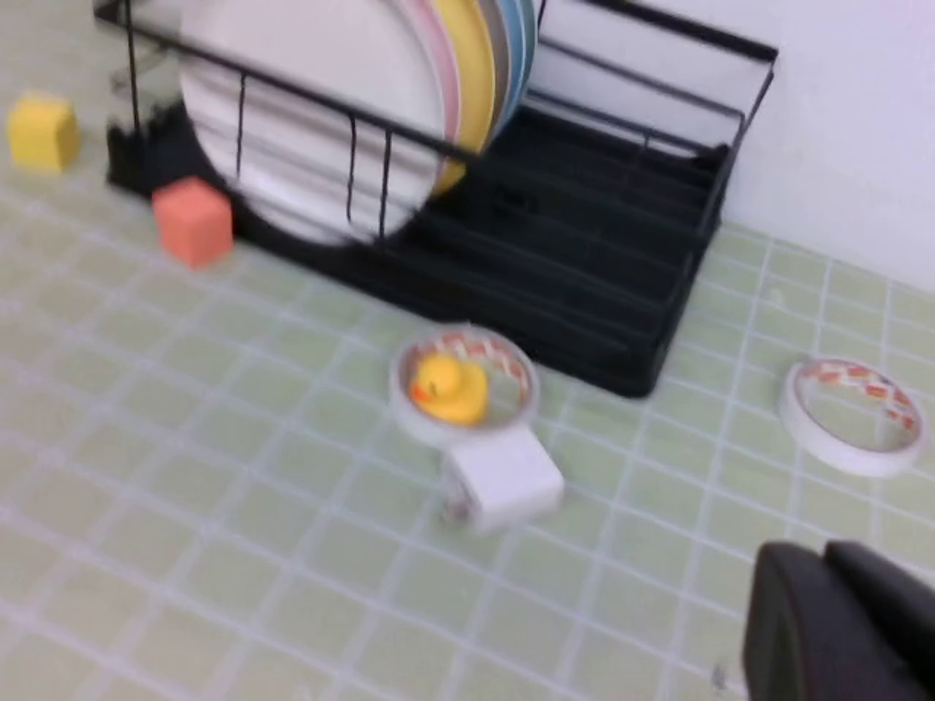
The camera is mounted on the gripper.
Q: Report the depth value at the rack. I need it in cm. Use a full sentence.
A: The depth of the rack is 64.2 centimeters.
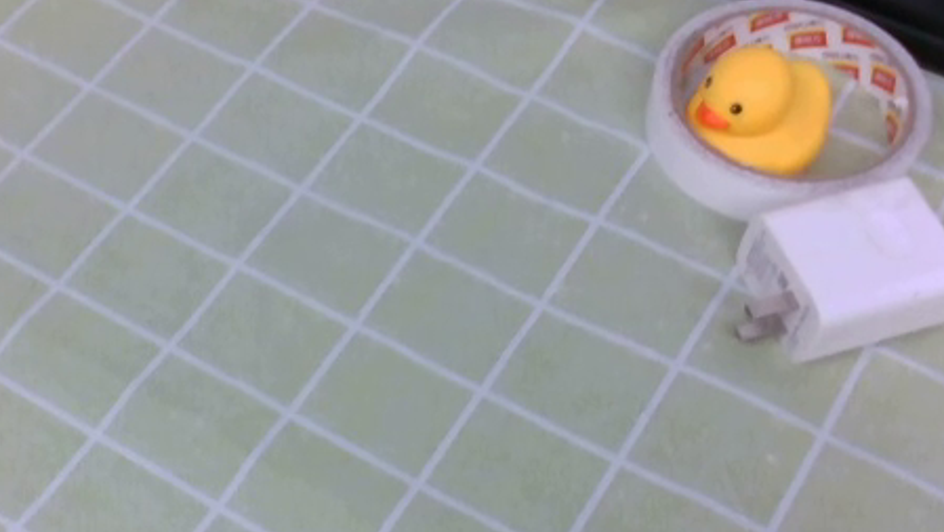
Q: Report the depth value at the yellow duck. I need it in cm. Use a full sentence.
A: The depth of the yellow duck is 41.8 centimeters.
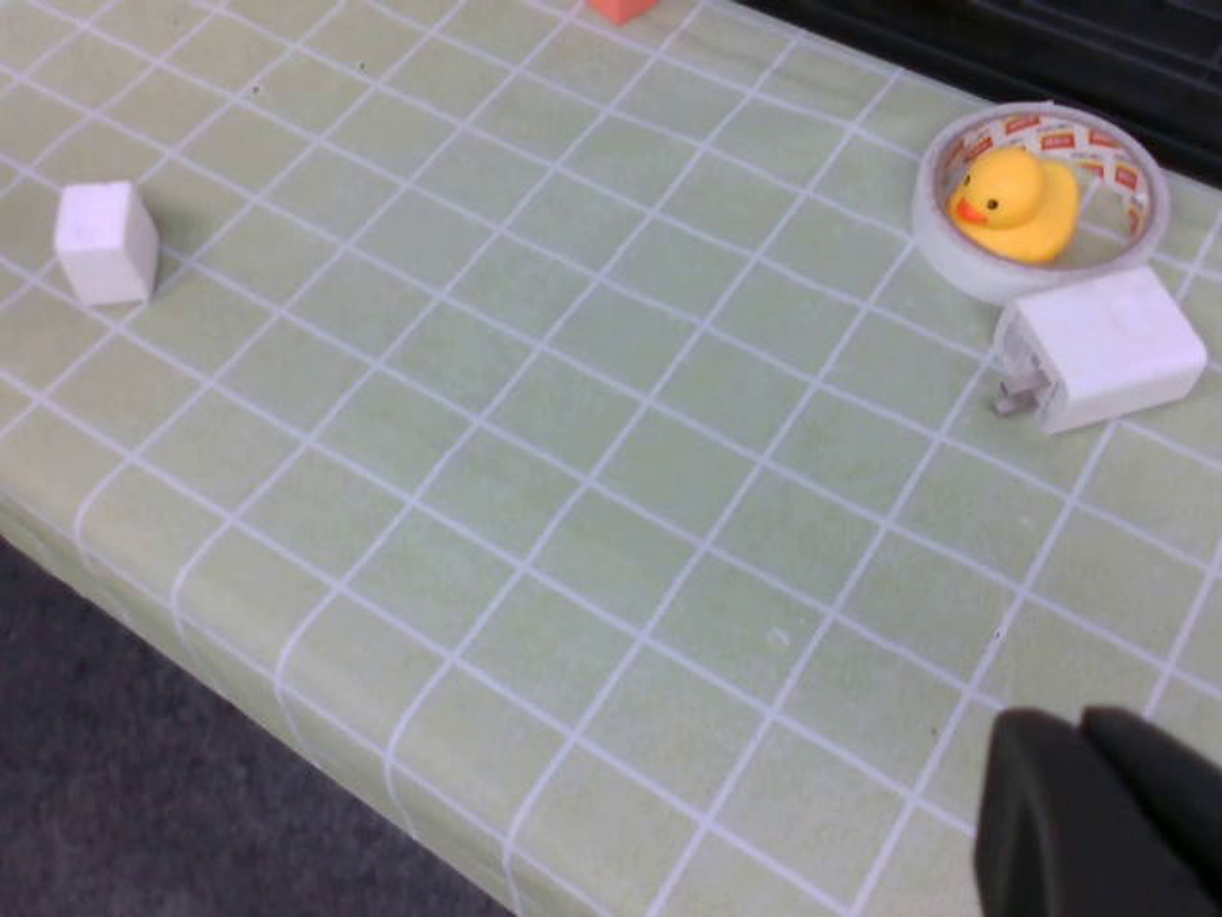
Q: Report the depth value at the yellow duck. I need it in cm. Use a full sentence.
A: The depth of the yellow duck is 42.0 centimeters.
